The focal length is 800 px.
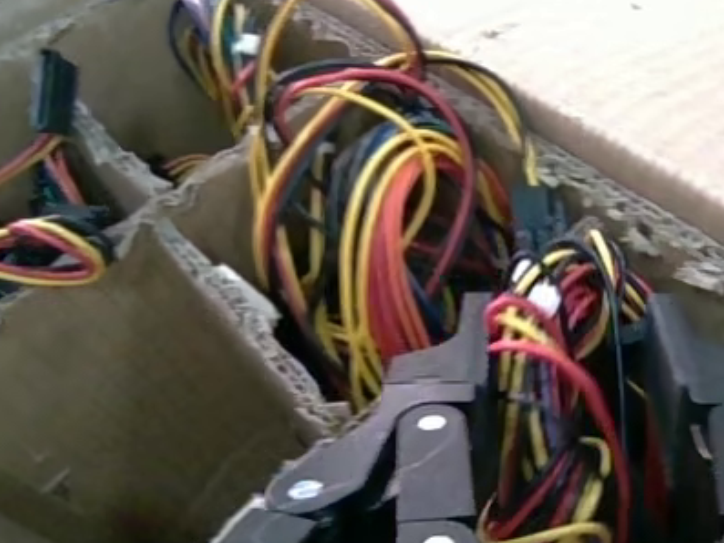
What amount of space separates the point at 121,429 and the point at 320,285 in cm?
8.2

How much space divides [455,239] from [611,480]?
9.2 centimetres

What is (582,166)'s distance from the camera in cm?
19.5

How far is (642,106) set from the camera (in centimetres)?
19.6

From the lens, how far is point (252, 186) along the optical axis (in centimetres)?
23.4

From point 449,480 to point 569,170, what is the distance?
121 millimetres

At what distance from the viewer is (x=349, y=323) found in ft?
0.66

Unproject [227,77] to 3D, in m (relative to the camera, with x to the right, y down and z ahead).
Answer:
(-0.039, -0.059, 0.257)

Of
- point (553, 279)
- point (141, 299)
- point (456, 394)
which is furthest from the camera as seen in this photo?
point (141, 299)

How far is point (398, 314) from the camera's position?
20.0cm

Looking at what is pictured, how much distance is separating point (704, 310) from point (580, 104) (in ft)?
0.20

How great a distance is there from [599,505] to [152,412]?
0.17 meters

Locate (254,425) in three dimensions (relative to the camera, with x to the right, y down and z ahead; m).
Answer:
(-0.036, 0.054, 0.286)

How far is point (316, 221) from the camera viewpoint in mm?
218

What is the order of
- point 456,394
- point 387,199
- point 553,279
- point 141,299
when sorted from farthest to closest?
point 141,299
point 387,199
point 553,279
point 456,394

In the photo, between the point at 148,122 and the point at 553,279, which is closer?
the point at 553,279

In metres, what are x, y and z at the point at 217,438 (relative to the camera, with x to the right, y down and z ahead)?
(-0.047, 0.057, 0.280)

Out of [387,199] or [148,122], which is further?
[148,122]

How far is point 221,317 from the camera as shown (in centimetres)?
20.7

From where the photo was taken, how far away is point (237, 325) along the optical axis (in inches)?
7.87

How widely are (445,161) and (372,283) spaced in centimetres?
3.8

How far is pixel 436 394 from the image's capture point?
0.373ft
